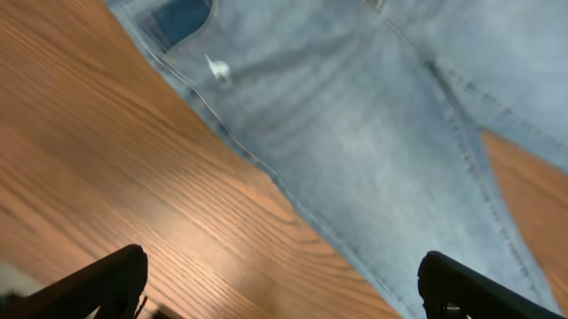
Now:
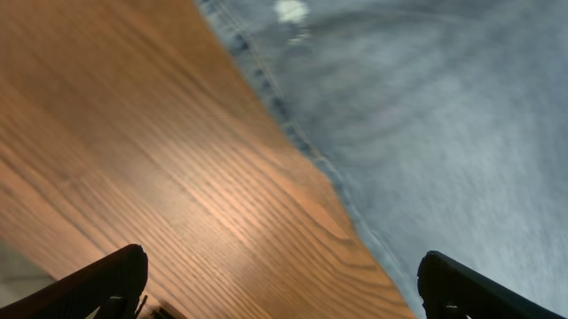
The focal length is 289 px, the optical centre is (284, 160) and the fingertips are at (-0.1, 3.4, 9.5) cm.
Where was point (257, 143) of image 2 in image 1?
[213, 159]
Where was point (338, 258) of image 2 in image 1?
[290, 237]
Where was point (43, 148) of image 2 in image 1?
[59, 190]
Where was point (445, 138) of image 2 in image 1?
[336, 132]
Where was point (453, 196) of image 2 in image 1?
[356, 172]
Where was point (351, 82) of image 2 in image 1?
[264, 106]
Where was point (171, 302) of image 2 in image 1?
[167, 303]
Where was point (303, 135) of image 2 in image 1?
[241, 145]
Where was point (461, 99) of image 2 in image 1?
[338, 105]
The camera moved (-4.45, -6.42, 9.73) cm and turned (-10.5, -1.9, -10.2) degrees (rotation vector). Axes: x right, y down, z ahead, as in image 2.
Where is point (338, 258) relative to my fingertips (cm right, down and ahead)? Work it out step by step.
Same point in image 1: (290, 237)
Lens distortion: small
Corrected for the turn = (290, 237) rotated by (10.5, 1.9, 10.2) degrees = (291, 183)
Shift in y = 183 - 258 = -75 px
Pixels from centre = 183 - 160 = 23 px
Depth = (focal length * move down - pixels from centre * move ahead) / shift = (289 * (-6.42) - 23 * 9.73) / (-75) = (-1855.38 - 223.79) / (-75) = -2079.17 / (-75) = 27.7 cm
Right of the camera = (x - centre x) * depth / focal length = (338 - 284) * 27.7 / 289 = 5.2 cm
Down from the camera = (y - centre y) * depth / focal length = (258 - 160) * 27.7 / 289 = 9.4 cm
Offset = (right, down, depth) - fingertips = (5.2, 9.4, 27.7) - (-0.1, 3.4, 9.5) = (5.3, 6.0, 18.2) cm
Between the fingers? no
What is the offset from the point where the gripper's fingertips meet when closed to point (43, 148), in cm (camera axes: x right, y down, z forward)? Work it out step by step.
Same point in image 1: (59, 190)
Lens distortion: small
Corrected for the turn = (59, 190) rotated by (10.5, 1.9, 10.2) degrees = (75, 98)
Shift in y = 98 - 148 = -50 px
Pixels from centre = 98 - 160 = -62 px
Depth = (focal length * move down - pixels from centre * move ahead) / shift = (289 * (-6.42) - (-62) * 9.73) / (-50) = (-1855.38 - (-603.26)) / (-50) = -1252.12 / (-50) = 25.0 cm
Right of the camera: about -21.1 cm
Down from the camera: about -1.0 cm
Offset = (right, down, depth) - fingertips = (-21.1, -1.0, 25.0) - (-0.1, 3.4, 9.5) = (-21.0, -4.4, 15.5) cm
Between the fingers? no
